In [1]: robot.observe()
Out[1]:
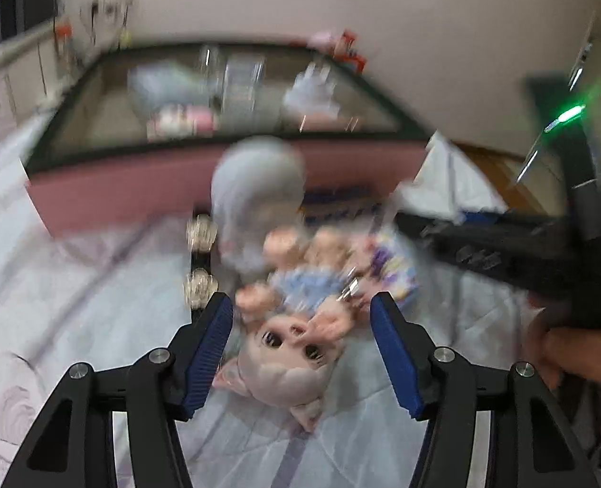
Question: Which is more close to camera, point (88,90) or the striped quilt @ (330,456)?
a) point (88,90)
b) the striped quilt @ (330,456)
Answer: b

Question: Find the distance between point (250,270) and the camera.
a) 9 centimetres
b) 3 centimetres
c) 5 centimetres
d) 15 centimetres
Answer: d

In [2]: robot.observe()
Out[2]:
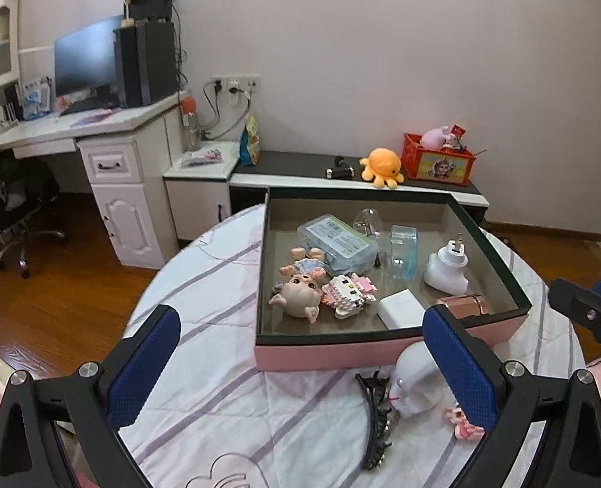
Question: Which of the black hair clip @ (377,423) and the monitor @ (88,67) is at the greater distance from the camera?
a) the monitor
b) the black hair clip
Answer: a

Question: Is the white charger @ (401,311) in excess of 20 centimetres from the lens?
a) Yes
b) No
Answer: a

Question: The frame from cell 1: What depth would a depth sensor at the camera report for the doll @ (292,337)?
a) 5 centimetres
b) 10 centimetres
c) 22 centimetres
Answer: b

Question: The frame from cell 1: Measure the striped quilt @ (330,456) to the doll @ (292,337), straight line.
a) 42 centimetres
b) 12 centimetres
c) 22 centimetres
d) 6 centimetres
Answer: d

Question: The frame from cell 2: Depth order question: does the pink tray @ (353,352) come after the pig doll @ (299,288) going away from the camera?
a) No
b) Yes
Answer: a

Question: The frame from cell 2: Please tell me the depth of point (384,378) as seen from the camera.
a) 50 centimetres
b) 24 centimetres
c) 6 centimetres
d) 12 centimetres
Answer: b

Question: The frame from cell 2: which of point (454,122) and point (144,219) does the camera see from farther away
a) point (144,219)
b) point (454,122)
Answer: b

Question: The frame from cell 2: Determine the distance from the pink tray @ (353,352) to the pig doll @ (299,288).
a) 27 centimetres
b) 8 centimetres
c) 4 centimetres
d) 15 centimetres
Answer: b

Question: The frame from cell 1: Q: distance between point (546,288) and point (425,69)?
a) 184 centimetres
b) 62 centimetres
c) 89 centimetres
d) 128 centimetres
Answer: a

